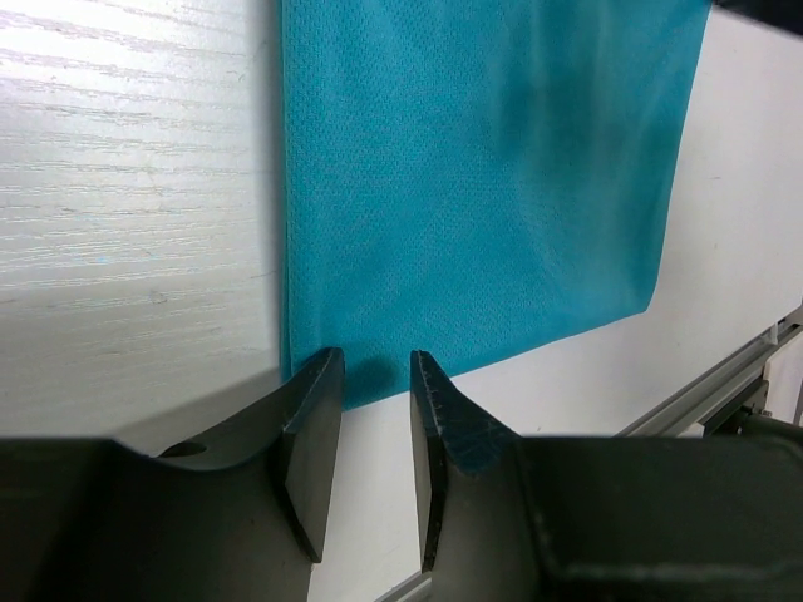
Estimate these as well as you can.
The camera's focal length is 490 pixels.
the fabric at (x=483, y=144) horizontal offset from tool tip (mm) = 38 to the right
